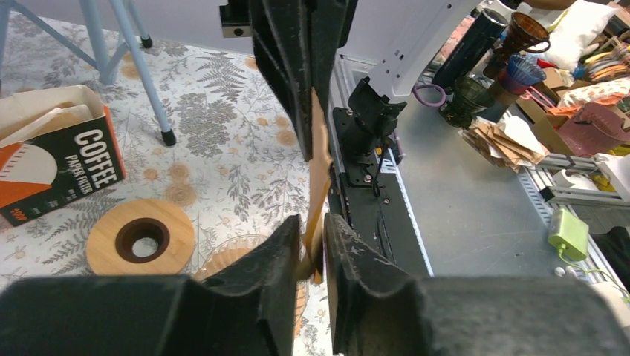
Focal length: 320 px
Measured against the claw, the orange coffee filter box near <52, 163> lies left.
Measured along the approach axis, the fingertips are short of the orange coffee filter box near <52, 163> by 6.3 inches.
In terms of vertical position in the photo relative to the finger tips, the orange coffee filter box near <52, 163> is further up.
